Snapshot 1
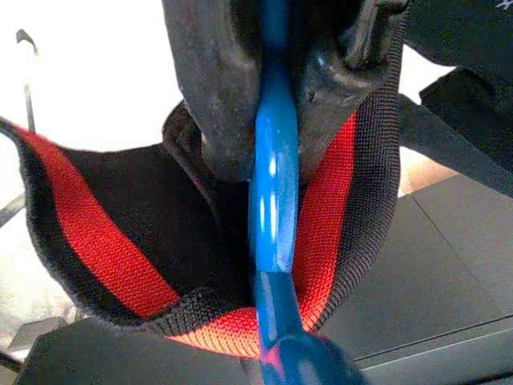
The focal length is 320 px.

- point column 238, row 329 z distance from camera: 0.072 m
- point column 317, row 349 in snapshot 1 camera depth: 0.057 m
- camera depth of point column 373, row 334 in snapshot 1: 0.546 m
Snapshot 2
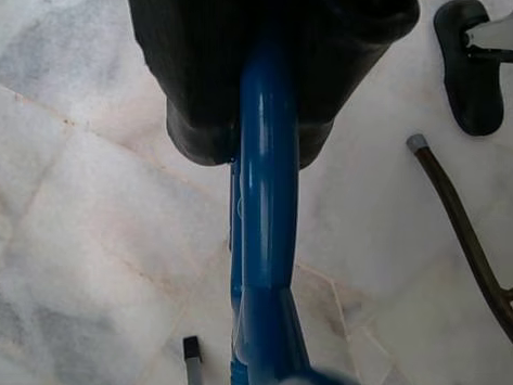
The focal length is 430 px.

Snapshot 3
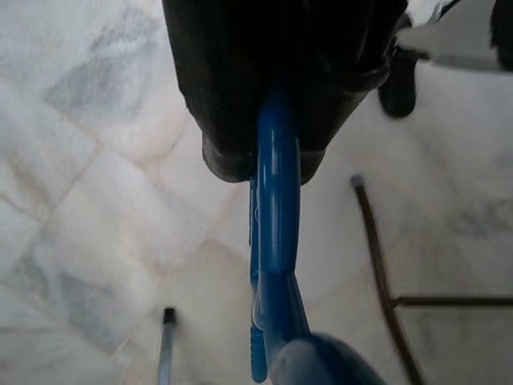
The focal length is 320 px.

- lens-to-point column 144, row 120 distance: 0.623 m
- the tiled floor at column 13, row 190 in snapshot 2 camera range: 0.614 m
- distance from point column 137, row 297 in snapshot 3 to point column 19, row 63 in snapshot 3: 0.512 m
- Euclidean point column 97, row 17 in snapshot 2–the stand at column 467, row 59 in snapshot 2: 0.531 m
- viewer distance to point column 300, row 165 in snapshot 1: 0.084 m
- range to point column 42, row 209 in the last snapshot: 0.629 m
